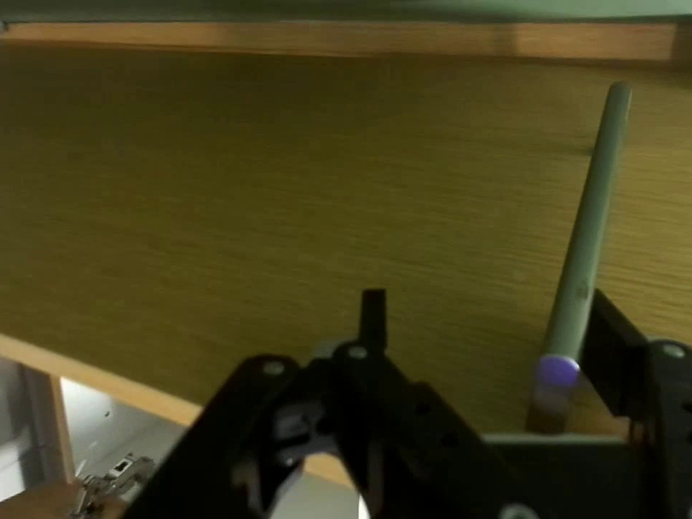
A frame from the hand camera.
Question: Any idea how far the spot at column 171, row 273 is from the door @ column 263, row 202? Roughly is fine. Say it as you would aloud.
Answer: Six centimetres

Question: Need depth of the door @ column 263, row 202 from the camera. Roughly is fine. Say it as you would aloud.
Answer: Twenty-five centimetres

Question: How far off is the spot at column 62, row 304 from the spot at column 270, row 228? Roughly is fine. Say it as you would aloud.
Answer: Nine centimetres

Question: How far off is the spot at column 664, row 158 from the spot at column 533, row 465? Roughly is fine. Say it as you would aloud.
Answer: Twenty-one centimetres

